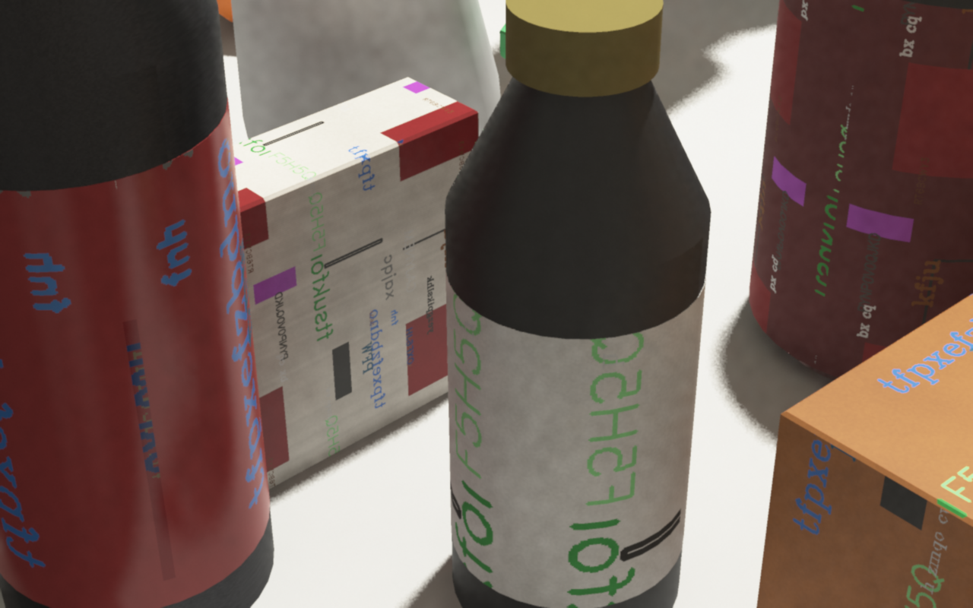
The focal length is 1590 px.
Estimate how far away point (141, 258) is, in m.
0.31
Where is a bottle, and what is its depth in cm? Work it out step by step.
Location: (574, 321)
Edges: (446, 304), (703, 304)
Apparent size = 703 - 446 = 257 px
Actual size: about 5.3 cm
Depth = focal length * actual size / apparent size = 1590 * 5.3 / 257 = 32.8 cm
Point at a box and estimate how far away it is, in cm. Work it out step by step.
Location: (349, 266)
Edges: (352, 99), (386, 425)
Apparent size = sqrt((386 - 352)^2 + (425 - 99)^2) = 328 px
Actual size: about 8.9 cm
Depth = focal length * actual size / apparent size = 1590 * 8.9 / 328 = 43.1 cm
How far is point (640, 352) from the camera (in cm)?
31.7
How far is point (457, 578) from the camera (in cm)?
37.4
